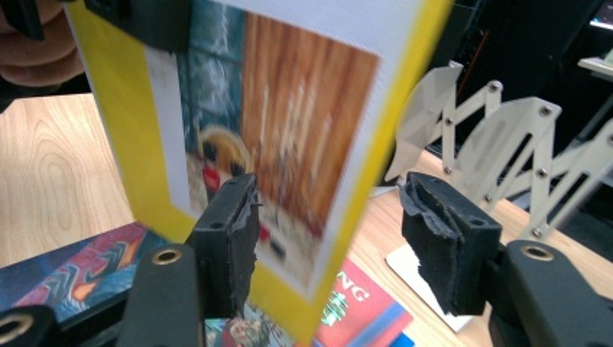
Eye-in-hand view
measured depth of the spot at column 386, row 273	29 cm.
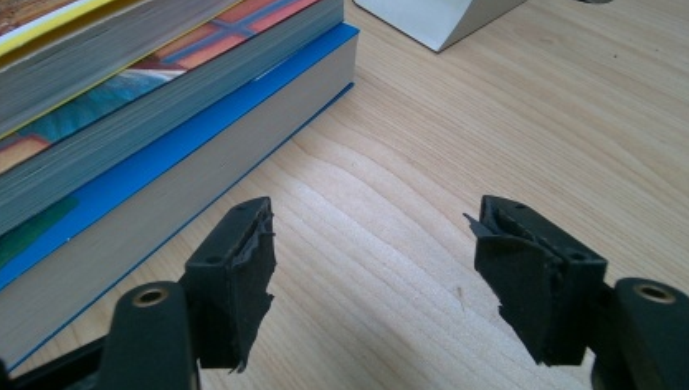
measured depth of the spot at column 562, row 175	18 cm.
